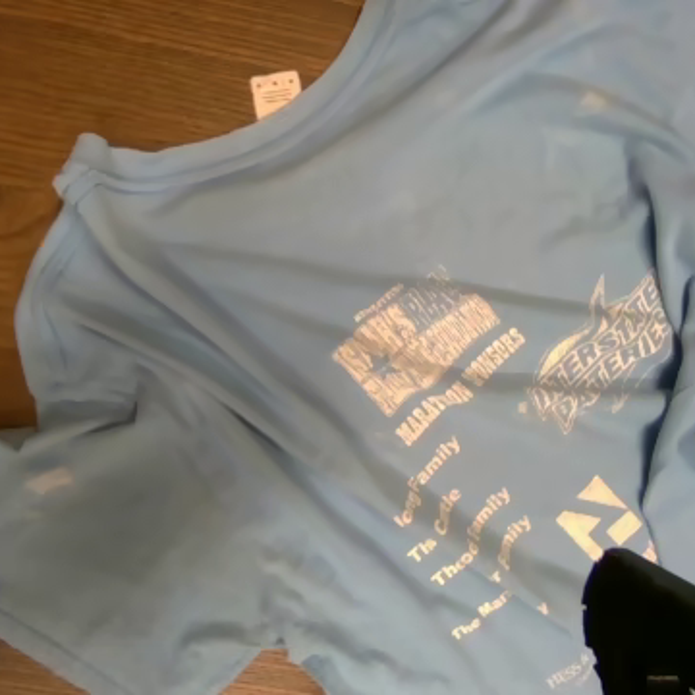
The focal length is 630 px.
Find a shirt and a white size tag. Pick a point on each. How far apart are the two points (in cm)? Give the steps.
Shirt: at (446, 327), depth ~ 34.8 cm
White size tag: at (277, 89), depth ~ 33.4 cm
Gap across the image ~ 15.7 cm
Depth gap = 34.8 - 33.4 = 1.4 cm
Distance = sqrt(gap across the image**2 + depth gap**2) = sqrt(15.7**2 + 1.4**2) = 15.8 cm
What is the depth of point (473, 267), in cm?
34.8
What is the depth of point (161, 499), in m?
0.335
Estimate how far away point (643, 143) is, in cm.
35.5
